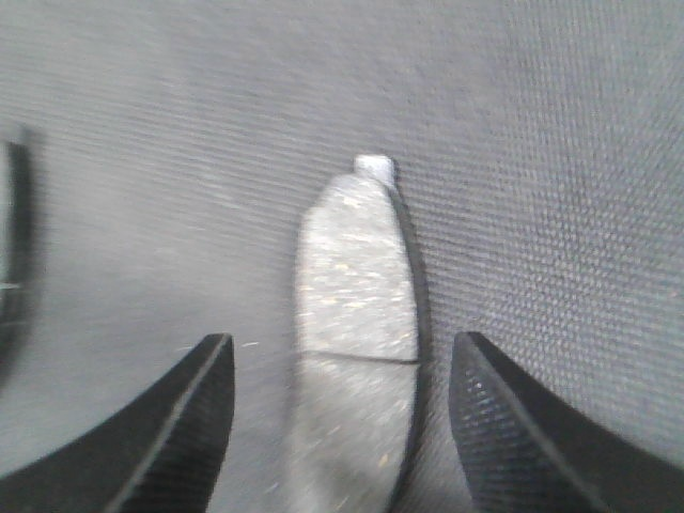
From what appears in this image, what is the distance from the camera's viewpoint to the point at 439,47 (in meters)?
0.165

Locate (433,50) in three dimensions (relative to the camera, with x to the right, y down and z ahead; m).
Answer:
(0.029, -0.059, 0.165)

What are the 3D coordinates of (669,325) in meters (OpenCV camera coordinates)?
(0.087, 0.023, 0.140)

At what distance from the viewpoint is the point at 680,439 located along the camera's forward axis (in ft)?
0.451

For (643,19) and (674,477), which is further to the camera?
(643,19)

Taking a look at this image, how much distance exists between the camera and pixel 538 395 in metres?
0.088

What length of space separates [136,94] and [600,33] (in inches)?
6.12

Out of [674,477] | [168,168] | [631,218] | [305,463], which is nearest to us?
[674,477]

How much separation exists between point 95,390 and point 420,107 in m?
0.150

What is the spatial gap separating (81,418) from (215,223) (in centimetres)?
8.6

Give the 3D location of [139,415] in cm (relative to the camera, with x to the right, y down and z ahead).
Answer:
(-3.2, 2.8, 8.5)

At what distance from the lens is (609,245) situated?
0.146 meters

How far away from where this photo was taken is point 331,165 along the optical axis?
0.171 meters

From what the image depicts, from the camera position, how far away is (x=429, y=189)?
16.1cm

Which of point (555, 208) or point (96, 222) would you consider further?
point (96, 222)

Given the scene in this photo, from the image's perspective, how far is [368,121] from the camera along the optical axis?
6.66 inches

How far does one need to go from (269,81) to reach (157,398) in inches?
4.79

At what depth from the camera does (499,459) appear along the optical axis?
0.089 metres

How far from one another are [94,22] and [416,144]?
0.444ft

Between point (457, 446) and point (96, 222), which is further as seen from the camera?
point (96, 222)

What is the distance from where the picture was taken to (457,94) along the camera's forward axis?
0.530ft

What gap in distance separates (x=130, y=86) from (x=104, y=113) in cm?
1.5

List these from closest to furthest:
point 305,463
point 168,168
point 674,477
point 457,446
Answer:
point 674,477, point 457,446, point 305,463, point 168,168
